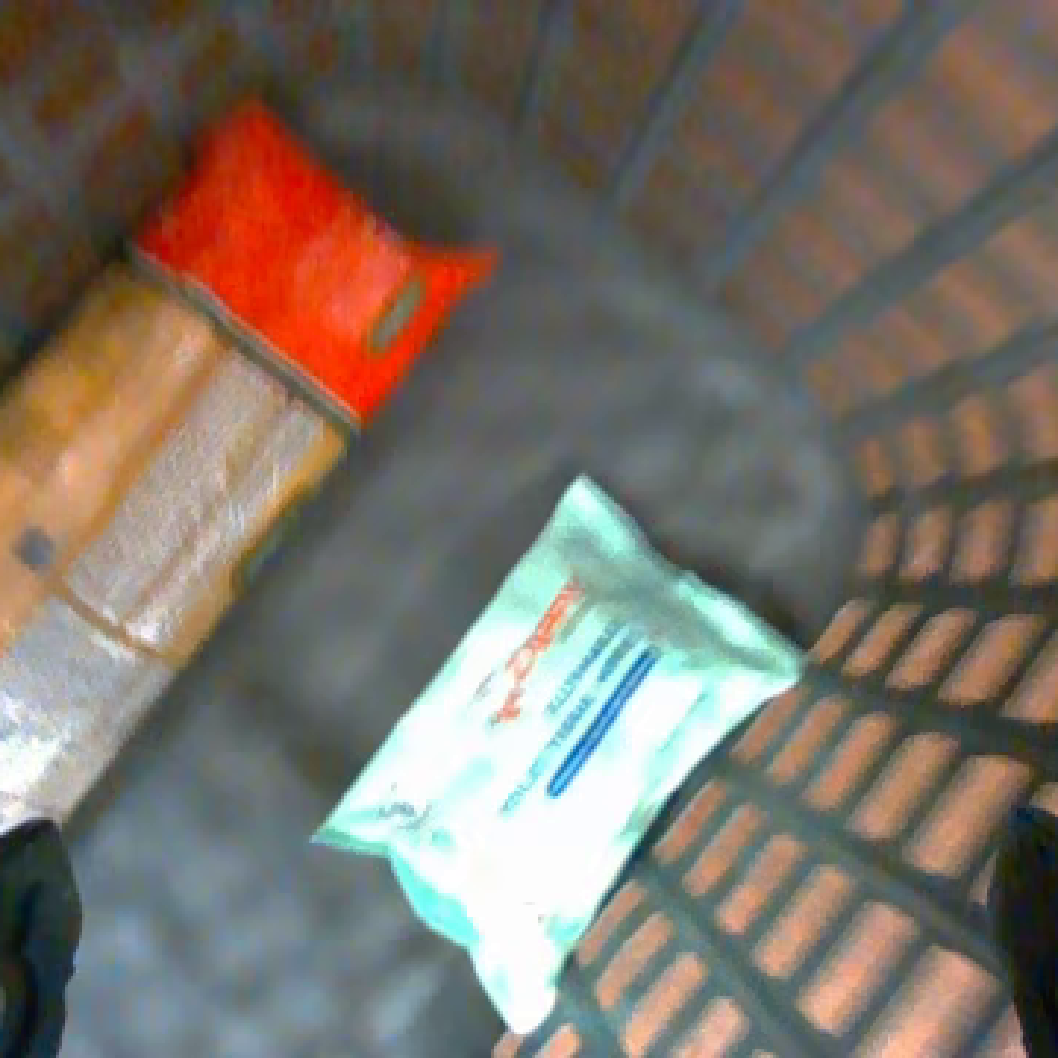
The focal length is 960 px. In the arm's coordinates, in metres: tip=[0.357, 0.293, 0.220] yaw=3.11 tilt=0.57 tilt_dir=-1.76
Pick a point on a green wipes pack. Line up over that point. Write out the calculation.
Green wipes pack: pixel (612, 665)
Going straight down, the gripper lands at: (477, 711)
Offset right in the image ≈ 0.039 m
Offset up in the image ≈ 0.014 m
Image right, in the arm's axes = (cos(yaw), sin(yaw)) = (cos(3.11), sin(3.11)) = (-1.000, 0.032)
Image up, in the arm's axes = (-sin(yaw), cos(yaw)) = (-0.032, -1.000)
Move = offset right * image right + offset up * image up = 0.039 * (-1.000, 0.032) + 0.014 * (-0.032, -1.000) = (-0.039, -0.013) m
New position = tip + move = (0.357, 0.293) + (-0.039, -0.013) = (0.318, 0.280) m
Length of the move = sqrt((-0.039)^2 + (-0.013)^2) = 0.041 m
Lined up before the move (within 0.02 m)? 0.041 >= 0.02, so no
